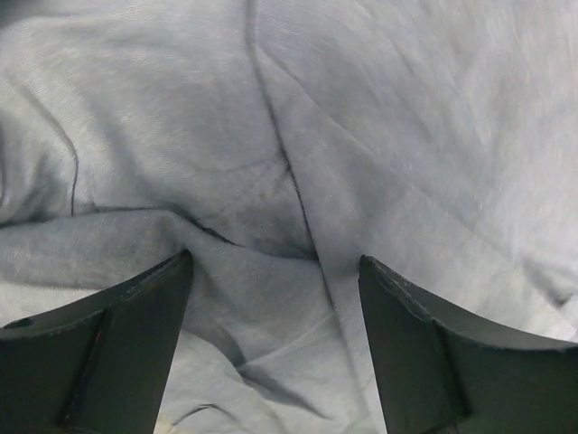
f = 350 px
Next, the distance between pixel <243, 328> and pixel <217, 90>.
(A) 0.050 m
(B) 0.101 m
B
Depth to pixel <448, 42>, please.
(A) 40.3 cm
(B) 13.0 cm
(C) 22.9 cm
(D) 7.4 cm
B
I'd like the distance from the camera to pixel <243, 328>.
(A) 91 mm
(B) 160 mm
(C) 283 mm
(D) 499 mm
B
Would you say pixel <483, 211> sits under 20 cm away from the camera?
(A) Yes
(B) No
A
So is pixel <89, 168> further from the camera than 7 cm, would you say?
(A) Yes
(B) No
A
